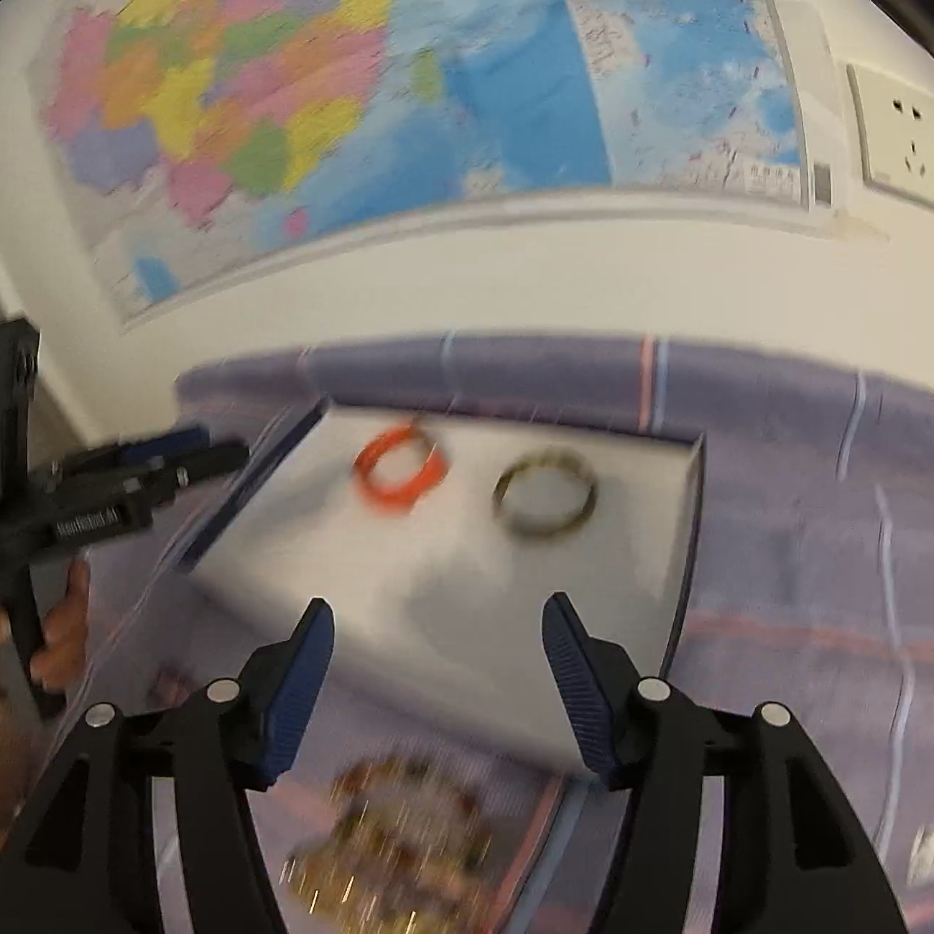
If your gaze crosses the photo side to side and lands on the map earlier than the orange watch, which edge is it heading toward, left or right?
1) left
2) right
2

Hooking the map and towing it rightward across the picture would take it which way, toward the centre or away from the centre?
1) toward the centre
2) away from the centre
1

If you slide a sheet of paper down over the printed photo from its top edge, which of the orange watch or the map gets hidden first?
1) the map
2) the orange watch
1

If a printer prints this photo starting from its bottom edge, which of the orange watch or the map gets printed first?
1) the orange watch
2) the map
1

